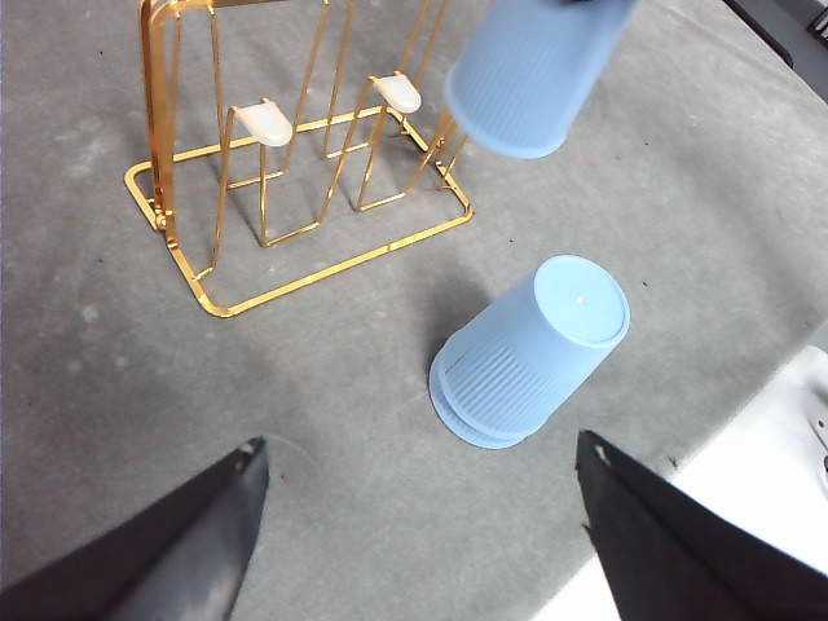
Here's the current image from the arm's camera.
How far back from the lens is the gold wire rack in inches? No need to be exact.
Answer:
~16 inches
